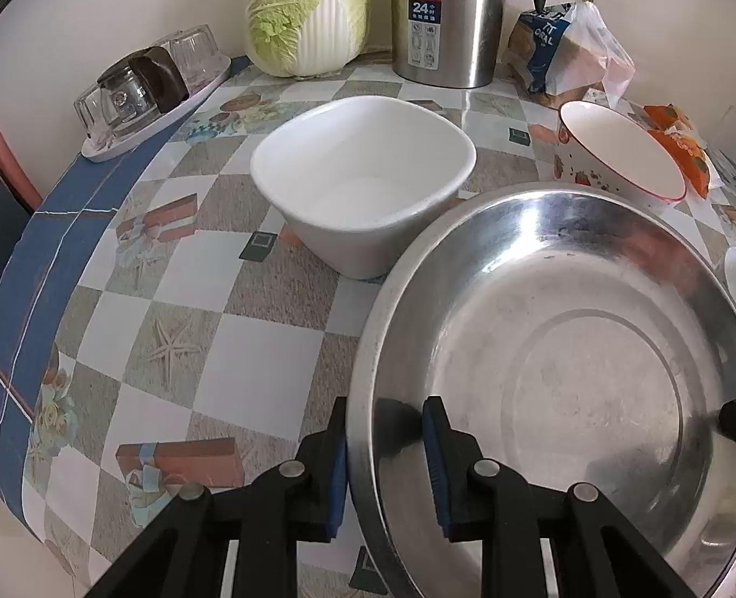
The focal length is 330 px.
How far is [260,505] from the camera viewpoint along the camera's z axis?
6.0 cm

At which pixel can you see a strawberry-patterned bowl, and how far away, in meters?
(620,151), 0.200 meters

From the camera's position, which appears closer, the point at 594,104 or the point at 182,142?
the point at 594,104

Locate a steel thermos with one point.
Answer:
(448, 16)

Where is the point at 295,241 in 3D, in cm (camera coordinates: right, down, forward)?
(-4.7, -3.8, 21.1)

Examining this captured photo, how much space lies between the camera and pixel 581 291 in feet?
0.485

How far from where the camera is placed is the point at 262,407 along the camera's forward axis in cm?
16.1

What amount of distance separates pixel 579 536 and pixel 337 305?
0.527 feet

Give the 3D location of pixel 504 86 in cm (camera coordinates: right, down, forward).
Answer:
(15.8, -26.0, 31.5)

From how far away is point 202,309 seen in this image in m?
0.192

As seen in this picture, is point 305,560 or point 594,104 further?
point 594,104

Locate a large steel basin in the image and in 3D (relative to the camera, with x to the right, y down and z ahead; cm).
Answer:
[577,356], at (10.0, 2.6, 13.4)

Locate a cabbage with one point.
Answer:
(307, 11)

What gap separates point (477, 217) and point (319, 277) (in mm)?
100

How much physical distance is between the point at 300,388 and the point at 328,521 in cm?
10.6

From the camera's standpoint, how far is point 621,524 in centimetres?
4.4

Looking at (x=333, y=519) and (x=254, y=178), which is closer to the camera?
(x=333, y=519)

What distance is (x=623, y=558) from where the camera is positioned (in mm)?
37

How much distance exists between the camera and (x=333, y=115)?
0.187 metres

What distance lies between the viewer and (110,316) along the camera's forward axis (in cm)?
19.7

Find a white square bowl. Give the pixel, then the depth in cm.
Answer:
(361, 183), 22.9 cm

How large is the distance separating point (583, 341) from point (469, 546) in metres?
0.109
